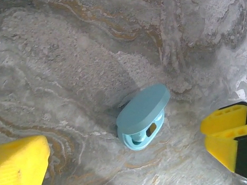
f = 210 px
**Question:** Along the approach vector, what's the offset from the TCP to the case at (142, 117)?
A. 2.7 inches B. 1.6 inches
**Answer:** A.

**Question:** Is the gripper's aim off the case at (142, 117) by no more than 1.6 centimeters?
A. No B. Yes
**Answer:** A.

